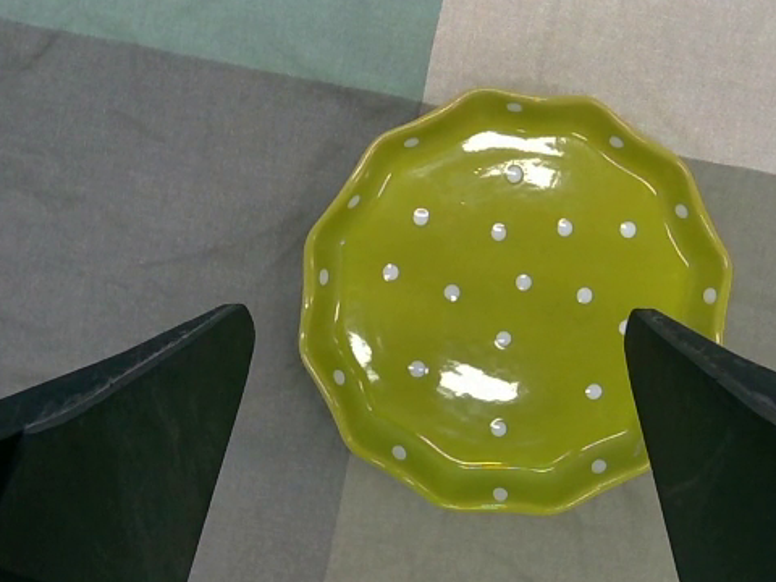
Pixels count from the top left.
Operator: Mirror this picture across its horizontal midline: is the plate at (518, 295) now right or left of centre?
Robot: Right
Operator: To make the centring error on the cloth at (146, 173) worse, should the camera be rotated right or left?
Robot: Right
